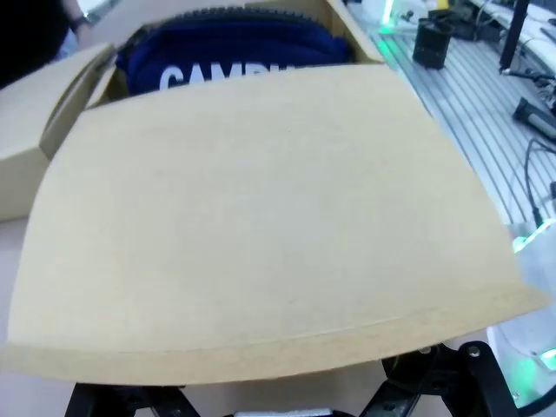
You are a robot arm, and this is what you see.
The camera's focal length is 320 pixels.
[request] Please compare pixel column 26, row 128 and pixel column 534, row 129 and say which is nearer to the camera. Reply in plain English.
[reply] Pixel column 26, row 128 sits closer.
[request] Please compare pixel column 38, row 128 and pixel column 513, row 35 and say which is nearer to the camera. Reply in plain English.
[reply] Pixel column 38, row 128 sits closer.
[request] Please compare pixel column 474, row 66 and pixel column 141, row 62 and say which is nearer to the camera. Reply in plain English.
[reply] Pixel column 141, row 62 sits closer.
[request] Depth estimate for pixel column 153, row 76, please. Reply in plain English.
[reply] Its depth is about 22.7 cm.
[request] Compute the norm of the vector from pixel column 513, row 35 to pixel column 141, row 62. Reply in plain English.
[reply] It's about 57.7 cm.
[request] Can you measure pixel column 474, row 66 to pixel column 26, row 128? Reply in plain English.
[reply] Somewhere around 87.8 cm.
